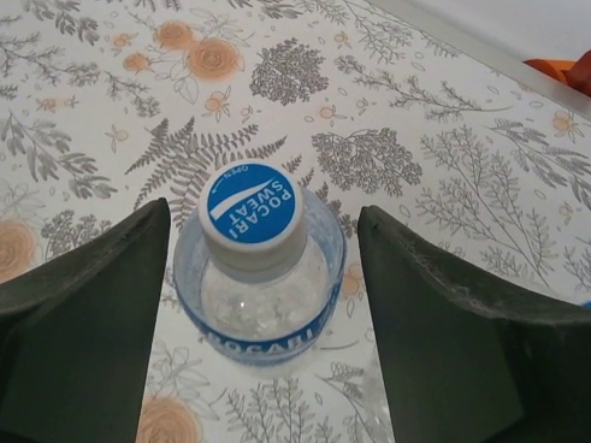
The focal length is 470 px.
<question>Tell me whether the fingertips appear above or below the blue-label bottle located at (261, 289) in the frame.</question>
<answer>above</answer>
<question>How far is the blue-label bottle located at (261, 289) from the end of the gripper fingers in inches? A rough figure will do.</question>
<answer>1 in</answer>
